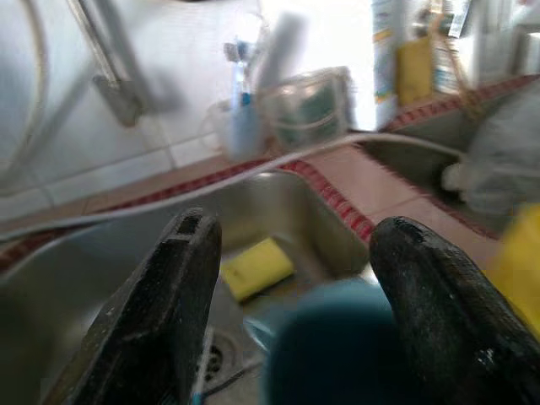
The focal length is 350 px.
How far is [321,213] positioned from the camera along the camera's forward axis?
16.10 inches

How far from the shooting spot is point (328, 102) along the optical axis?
1.450 feet

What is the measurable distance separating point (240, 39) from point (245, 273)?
316mm

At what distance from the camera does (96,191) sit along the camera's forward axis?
51.9 centimetres

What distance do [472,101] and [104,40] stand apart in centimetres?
54.5

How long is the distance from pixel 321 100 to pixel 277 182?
126mm

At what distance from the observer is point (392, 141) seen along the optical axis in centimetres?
50.8

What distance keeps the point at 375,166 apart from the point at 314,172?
76 mm

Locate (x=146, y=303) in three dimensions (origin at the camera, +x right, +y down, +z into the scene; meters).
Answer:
(-0.022, 0.018, 0.060)

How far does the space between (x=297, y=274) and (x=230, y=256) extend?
110 millimetres

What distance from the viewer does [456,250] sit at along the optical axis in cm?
7.6

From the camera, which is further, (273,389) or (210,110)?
(210,110)

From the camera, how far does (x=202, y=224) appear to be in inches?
3.44

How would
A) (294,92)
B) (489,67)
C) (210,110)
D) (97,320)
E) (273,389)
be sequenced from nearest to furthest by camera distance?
(97,320) → (273,389) → (294,92) → (210,110) → (489,67)

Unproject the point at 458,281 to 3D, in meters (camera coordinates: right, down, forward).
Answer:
(0.036, 0.016, 0.066)

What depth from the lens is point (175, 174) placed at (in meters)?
0.519

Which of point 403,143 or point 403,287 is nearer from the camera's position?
point 403,287

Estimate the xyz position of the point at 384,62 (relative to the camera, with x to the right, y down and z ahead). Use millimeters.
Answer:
(154, -190, 462)

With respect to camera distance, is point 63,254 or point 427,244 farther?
point 63,254

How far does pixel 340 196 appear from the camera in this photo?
377mm

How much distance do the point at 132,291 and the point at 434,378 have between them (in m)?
0.063

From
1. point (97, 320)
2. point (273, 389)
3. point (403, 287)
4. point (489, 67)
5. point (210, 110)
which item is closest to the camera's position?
point (97, 320)

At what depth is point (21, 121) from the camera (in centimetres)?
44.6
